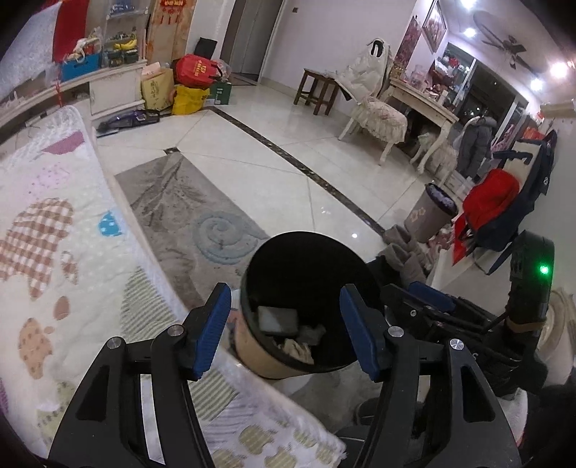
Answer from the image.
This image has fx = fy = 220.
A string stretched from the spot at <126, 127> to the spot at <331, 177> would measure one hundred forty-eight centimetres.
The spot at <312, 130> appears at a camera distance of one hundred eighty-three centimetres.
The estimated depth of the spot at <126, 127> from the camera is one hundred thirteen centimetres.
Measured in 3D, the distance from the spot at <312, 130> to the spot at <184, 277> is one hundred sixty-nine centimetres.
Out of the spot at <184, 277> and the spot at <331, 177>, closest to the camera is the spot at <184, 277>.
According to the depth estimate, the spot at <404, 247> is ninety-five centimetres from the camera.
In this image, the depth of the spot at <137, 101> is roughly one hundred fifteen centimetres.
